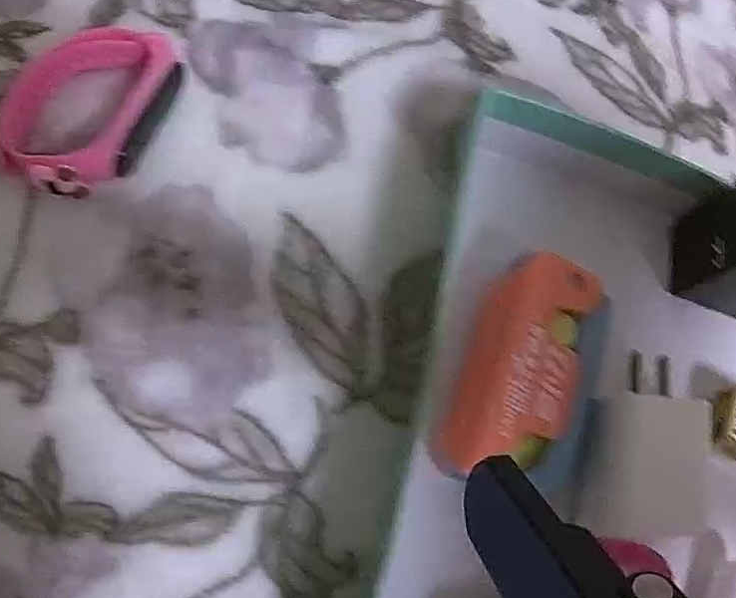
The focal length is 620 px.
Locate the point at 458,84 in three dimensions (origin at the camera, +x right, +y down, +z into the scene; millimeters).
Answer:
(35, -77, 212)

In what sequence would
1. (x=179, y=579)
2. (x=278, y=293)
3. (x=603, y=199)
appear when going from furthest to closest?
1. (x=603, y=199)
2. (x=278, y=293)
3. (x=179, y=579)

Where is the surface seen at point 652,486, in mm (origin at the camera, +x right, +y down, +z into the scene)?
(86, 53, 160)

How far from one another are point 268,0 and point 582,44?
0.440ft

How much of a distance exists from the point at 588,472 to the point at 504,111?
113 mm

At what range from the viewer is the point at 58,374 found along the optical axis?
0.523ft

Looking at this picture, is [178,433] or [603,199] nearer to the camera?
[178,433]

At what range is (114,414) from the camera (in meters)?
0.160

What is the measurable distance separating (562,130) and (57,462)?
0.617 ft

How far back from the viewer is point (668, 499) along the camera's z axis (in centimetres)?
16.1

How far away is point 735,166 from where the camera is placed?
24.3 cm

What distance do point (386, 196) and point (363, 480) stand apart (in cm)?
8.9

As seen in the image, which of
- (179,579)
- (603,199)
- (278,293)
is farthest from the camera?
(603,199)

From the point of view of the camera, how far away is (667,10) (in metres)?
0.262

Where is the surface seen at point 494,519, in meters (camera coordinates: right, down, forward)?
(0.025, 0.040, 0.107)

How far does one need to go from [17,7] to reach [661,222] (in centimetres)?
26.2

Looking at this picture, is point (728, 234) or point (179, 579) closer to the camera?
point (179, 579)

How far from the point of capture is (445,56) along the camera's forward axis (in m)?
0.215

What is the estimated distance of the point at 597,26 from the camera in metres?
0.245

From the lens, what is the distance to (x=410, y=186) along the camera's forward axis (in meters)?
0.200

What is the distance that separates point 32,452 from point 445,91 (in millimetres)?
182

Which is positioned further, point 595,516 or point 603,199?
point 603,199

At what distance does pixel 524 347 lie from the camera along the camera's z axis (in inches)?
6.58
